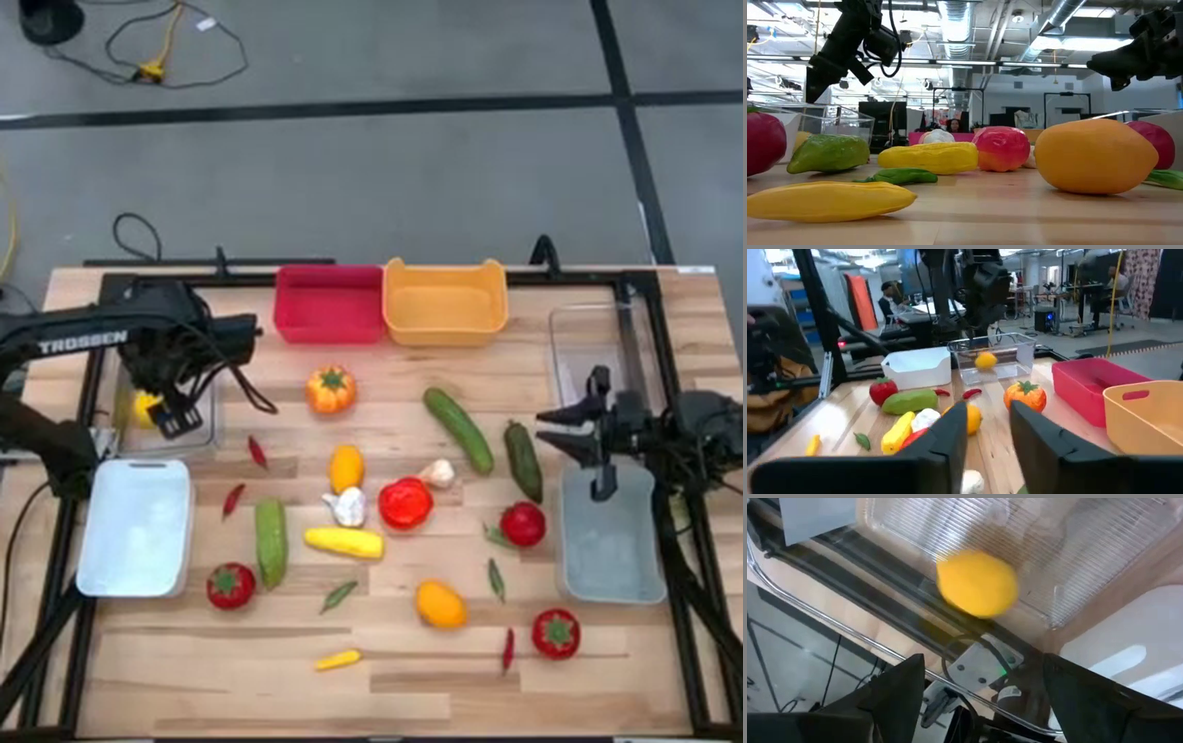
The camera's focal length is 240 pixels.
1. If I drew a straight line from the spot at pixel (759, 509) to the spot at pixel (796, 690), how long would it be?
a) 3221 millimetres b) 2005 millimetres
a
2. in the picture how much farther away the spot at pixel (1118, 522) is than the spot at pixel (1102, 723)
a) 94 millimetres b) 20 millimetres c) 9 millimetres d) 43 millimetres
a
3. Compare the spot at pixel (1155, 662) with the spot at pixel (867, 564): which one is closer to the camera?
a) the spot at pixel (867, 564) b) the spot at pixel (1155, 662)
b
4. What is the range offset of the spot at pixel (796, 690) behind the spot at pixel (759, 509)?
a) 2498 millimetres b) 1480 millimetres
a
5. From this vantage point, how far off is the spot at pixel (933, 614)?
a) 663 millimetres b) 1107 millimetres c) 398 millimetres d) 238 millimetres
d
